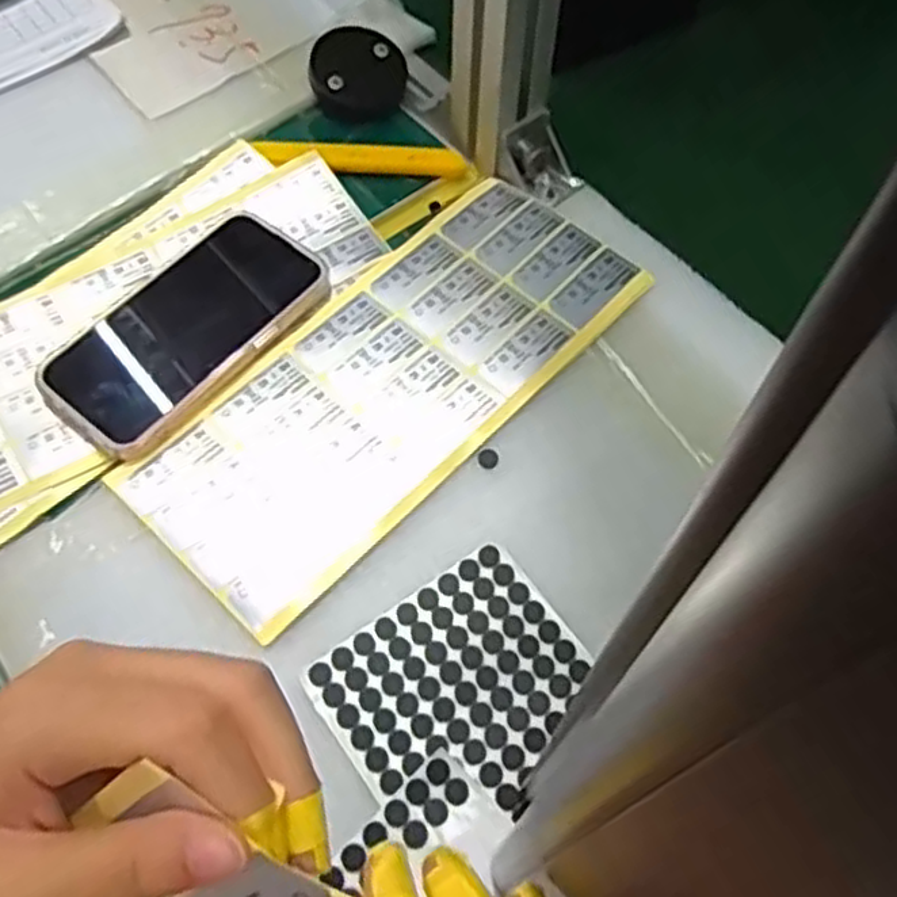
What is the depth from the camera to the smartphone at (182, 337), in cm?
47.2
